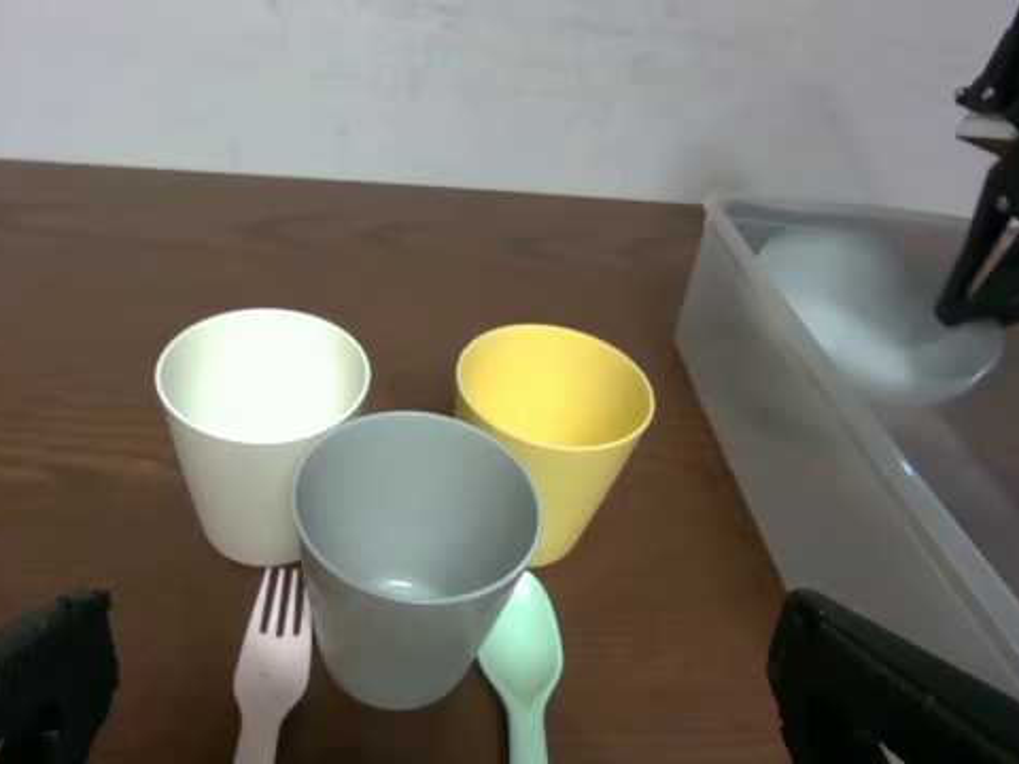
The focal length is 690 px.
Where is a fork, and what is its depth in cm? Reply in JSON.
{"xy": [274, 648], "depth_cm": 25.2}
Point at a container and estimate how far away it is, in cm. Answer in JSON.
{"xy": [930, 506], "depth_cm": 21.9}
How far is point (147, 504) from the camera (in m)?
0.301
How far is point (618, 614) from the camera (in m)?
0.285
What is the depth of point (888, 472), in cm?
23.2
